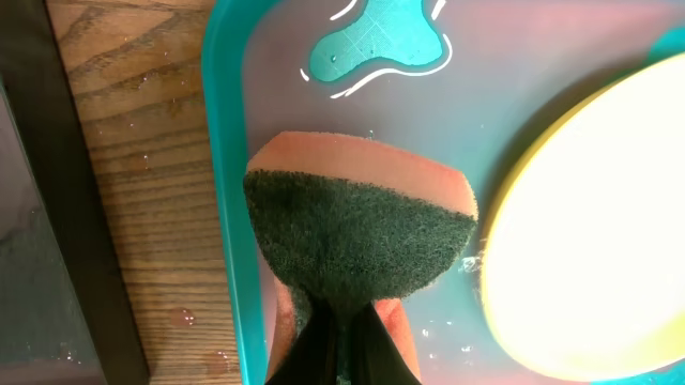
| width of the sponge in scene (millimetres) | 54 |
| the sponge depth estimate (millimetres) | 80 |
